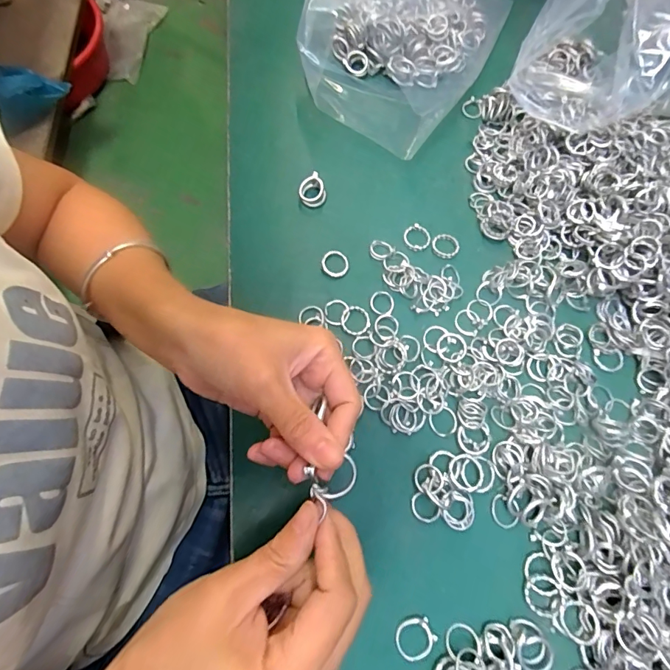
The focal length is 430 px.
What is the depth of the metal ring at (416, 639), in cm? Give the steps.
Edges: (415, 616), (415, 662)
Physical size ≈ 2.9 cm
Apparent size = 662 - 616 = 46 px
Depth = focal length · physical size / apparent size = 430 · 2.9 / 46 = 27.1 cm
